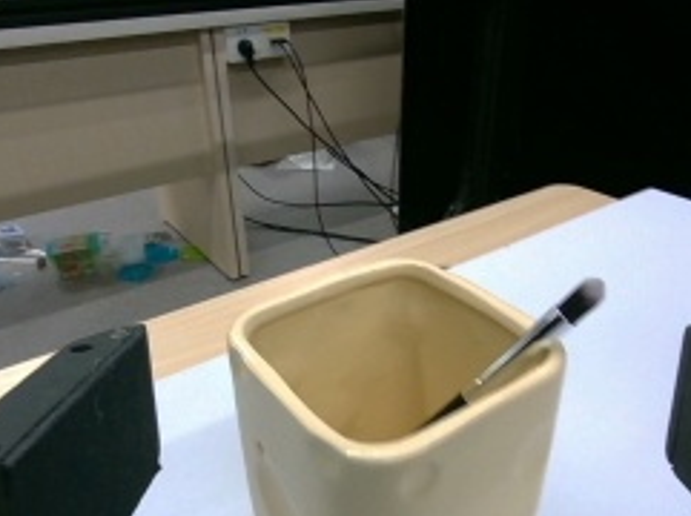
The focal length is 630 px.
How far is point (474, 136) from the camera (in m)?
1.389
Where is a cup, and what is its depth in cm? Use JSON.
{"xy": [391, 500], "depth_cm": 15.0}
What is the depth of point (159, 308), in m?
1.665
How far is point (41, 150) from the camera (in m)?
1.332
